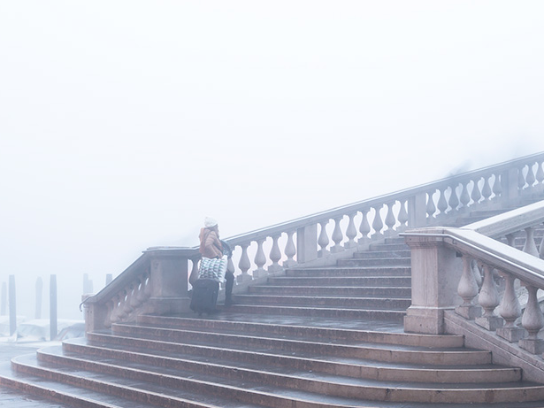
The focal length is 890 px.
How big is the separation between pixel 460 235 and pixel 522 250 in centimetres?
138

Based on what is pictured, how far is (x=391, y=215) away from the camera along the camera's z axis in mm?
14766

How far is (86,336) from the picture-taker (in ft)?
42.6

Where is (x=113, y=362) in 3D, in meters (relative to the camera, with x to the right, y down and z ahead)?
(-1.95, 1.99, 11.09)

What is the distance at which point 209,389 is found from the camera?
873cm

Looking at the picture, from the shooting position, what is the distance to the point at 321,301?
11.4 metres

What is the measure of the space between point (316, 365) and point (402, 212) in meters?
6.82

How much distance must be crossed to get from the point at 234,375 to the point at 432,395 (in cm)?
258

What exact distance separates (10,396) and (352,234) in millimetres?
5893

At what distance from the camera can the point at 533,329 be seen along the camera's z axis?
285 inches

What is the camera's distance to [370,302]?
10663 millimetres

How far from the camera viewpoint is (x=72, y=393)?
993 cm

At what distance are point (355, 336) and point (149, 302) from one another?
15.7ft

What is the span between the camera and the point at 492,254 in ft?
25.2

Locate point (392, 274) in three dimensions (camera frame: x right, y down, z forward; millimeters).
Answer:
(1597, 946, 11550)

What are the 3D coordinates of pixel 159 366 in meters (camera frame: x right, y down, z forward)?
(-1.26, 1.88, 10.15)

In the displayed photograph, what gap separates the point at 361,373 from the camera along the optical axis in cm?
775
